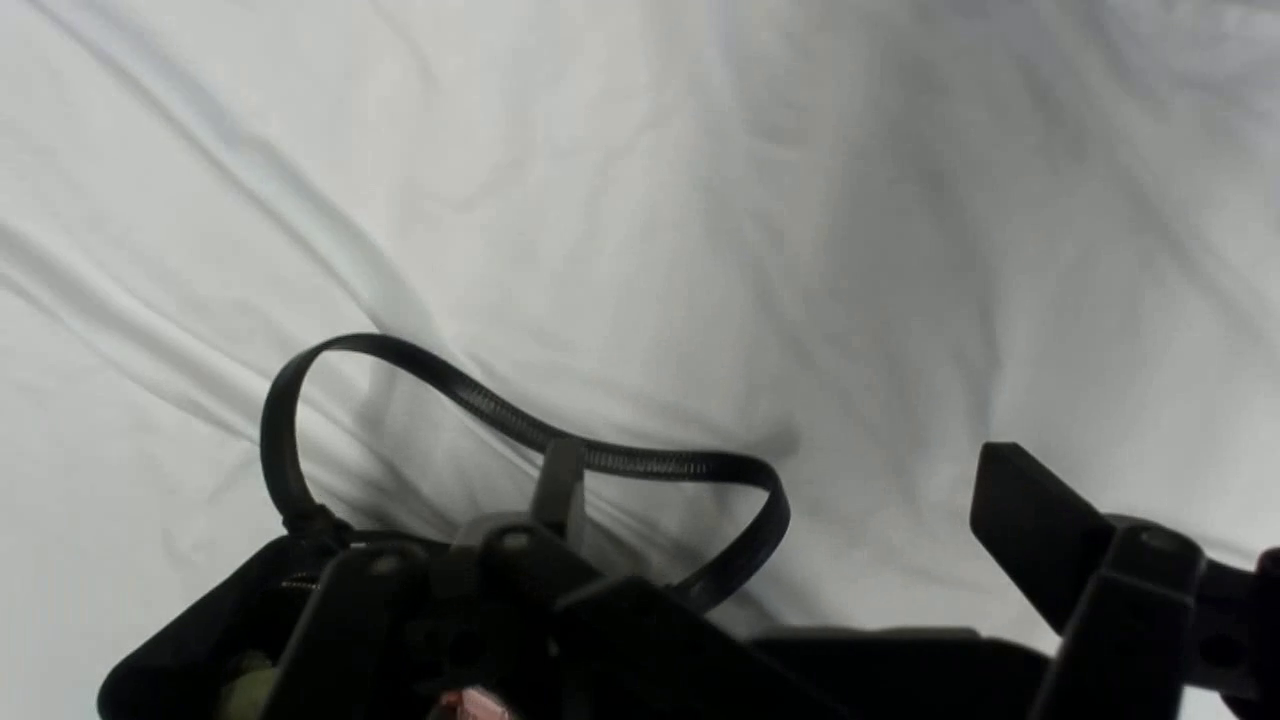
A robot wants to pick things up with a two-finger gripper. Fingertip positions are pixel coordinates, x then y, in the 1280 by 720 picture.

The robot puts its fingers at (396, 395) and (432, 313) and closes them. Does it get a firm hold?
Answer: Yes

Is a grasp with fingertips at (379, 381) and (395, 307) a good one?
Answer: Yes

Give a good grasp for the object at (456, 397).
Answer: [[405, 387], [432, 326]]

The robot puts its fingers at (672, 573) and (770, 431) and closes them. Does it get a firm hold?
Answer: No

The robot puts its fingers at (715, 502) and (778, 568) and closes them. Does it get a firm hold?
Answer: Yes

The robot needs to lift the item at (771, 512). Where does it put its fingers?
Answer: [[714, 516], [774, 565]]

